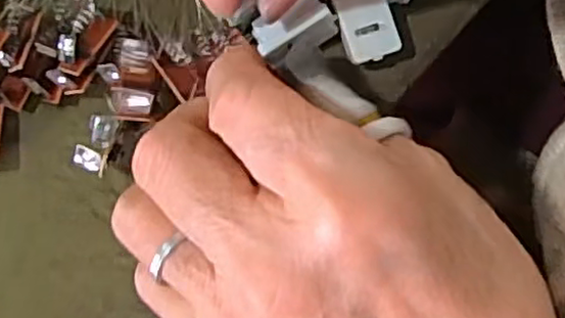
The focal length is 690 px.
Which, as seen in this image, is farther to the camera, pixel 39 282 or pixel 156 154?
pixel 39 282

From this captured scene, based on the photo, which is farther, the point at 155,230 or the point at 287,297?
the point at 155,230

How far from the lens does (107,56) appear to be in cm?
21.7

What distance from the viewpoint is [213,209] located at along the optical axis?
0.16 meters

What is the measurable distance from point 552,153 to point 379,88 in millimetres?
105

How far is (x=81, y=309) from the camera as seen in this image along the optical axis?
0.22 metres

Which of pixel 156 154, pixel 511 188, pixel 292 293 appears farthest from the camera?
pixel 511 188

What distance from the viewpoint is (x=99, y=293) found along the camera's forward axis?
8.66 inches

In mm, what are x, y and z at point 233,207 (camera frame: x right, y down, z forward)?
(-11, 11, 159)

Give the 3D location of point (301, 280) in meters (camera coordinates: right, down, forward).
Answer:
(0.004, 0.026, 0.148)

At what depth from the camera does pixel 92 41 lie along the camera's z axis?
0.705ft

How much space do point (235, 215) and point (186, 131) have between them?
0.101ft

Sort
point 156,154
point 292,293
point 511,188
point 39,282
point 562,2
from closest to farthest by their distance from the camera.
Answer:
point 292,293 → point 156,154 → point 39,282 → point 562,2 → point 511,188

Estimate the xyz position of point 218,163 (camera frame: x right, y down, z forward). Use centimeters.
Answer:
(-1.6, 0.1, 16.7)

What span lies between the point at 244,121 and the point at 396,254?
0.153ft

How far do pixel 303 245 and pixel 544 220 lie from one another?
185 mm

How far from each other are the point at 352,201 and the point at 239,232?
0.092ft

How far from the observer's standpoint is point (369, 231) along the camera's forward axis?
0.14m

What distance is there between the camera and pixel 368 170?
5.82 inches

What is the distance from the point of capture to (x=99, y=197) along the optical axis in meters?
0.23

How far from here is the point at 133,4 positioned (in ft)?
0.78

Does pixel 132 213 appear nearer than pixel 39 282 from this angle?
Yes
